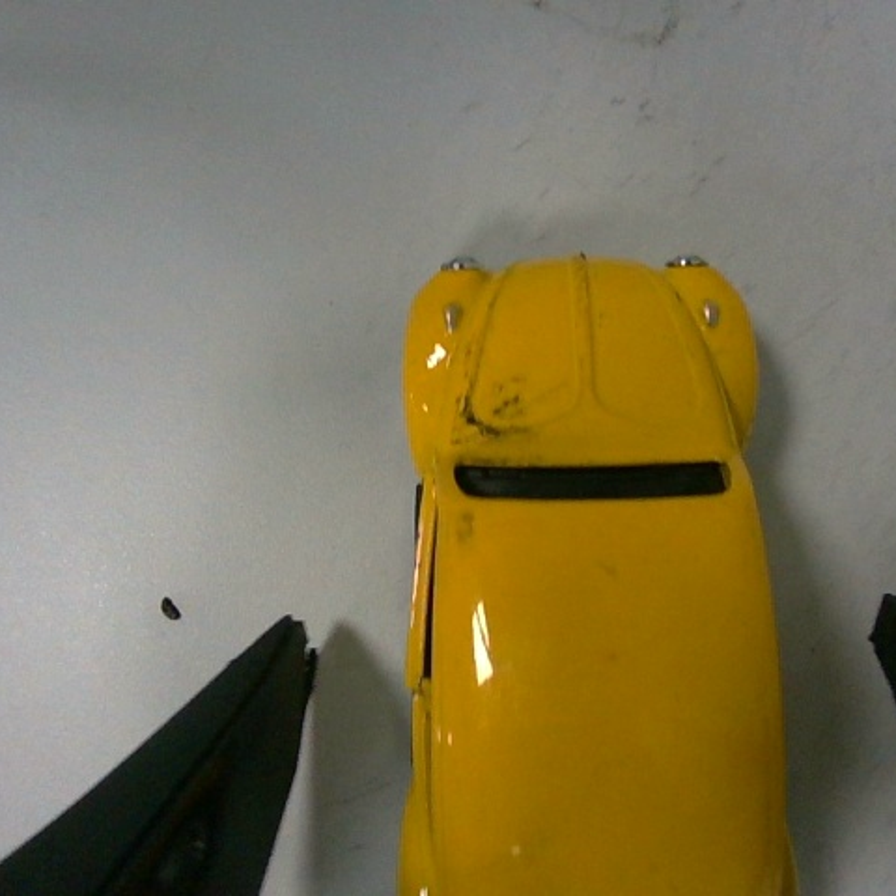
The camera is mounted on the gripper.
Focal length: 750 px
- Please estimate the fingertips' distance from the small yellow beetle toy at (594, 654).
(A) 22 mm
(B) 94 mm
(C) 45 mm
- A
